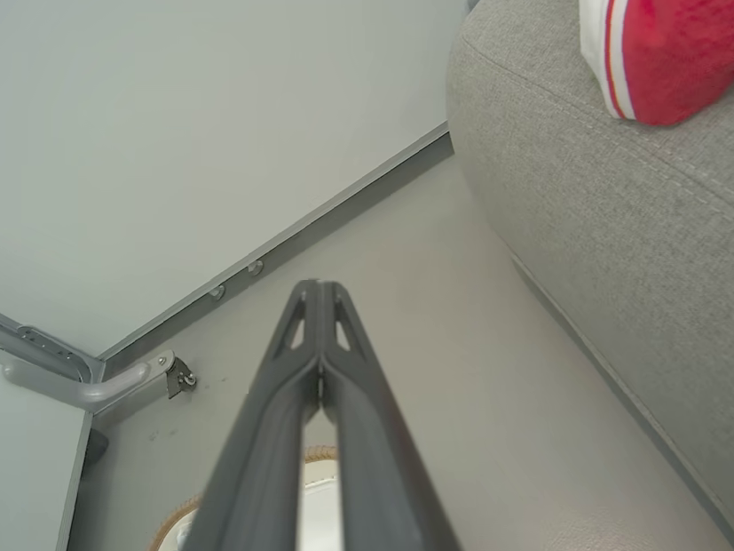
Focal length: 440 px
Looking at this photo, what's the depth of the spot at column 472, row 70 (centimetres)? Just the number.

34.4

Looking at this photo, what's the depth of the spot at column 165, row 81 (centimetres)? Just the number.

55.0

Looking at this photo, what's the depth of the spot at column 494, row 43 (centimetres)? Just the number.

32.3

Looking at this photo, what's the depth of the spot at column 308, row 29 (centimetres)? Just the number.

56.4

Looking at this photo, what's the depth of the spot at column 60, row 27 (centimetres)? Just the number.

46.9

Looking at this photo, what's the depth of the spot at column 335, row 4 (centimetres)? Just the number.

55.5

